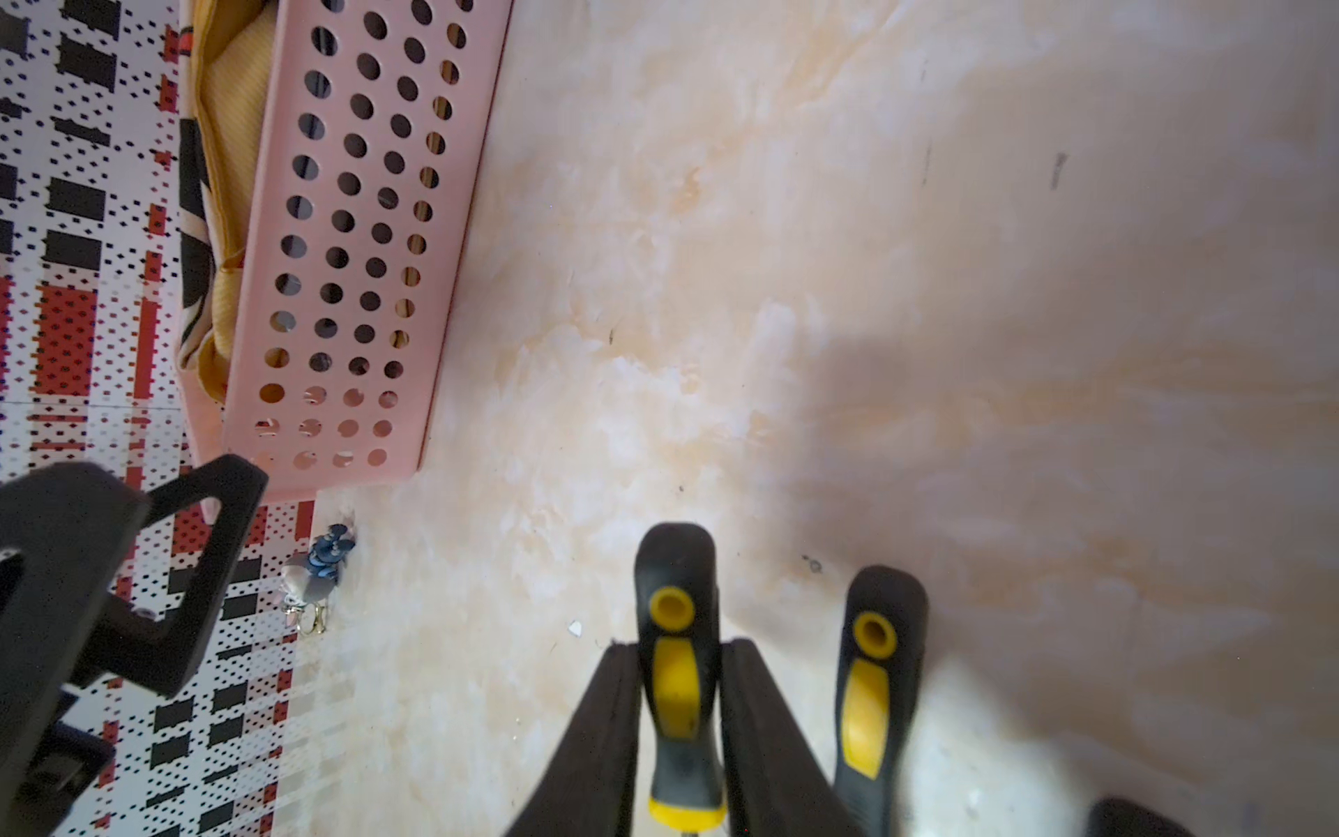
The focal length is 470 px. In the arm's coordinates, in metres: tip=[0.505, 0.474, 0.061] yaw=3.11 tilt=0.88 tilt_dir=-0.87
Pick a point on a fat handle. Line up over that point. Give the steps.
Fat handle: pixel (674, 601)
Spot straight below the gripper: (768, 635)
Gap right in the image ≈ 0.010 m (measured parallel to the ground, though from here the point appears left of the landing spot)
Gap up in the image ≈ 0.017 m
Image right, in the arm's axes = (cos(yaw), sin(yaw)) = (cos(3.11), sin(3.11)) = (-1.000, 0.032)
Image up, in the arm's axes = (-sin(yaw), cos(yaw)) = (-0.032, -1.000)
Move = gap right × image right + gap up × image up = 0.010 × (-1.000, 0.032) + 0.017 × (-0.032, -1.000) = (-0.011, -0.017) m
Target = tip + move = (0.505, 0.474) + (-0.011, -0.017) = (0.494, 0.457) m
Length of the move = √((-0.011)² + (-0.017)²) = 0.02025 m
Lined up before moving (within 0.02 m)? 0.02025 ≥ 0.02, so no
